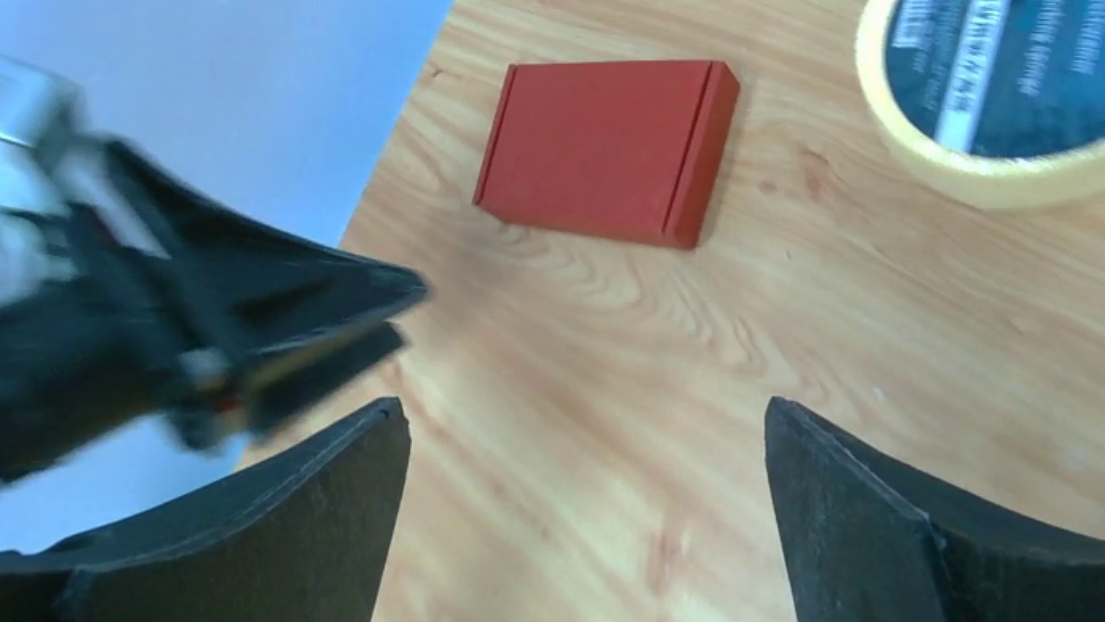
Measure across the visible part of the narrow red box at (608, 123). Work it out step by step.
Physical span ≈ 8.4 cm
Endpoints: (592, 234), (618, 62)
Span in the image = √((618 − 592)² + (234 − 62)²) = 174 px
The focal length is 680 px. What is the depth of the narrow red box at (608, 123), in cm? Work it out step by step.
Depth = focal length × physical span ÷ span in the image = 680 × 8.4 ÷ 174 = 32.8 cm
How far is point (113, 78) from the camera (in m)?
0.390
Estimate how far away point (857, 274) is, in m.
0.277
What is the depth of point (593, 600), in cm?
32.3
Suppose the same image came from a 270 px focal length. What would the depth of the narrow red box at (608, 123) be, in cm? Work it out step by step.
Depth = focal length × physical span ÷ span in the image = 270 × 8.4 ÷ 174 = 13.0 cm
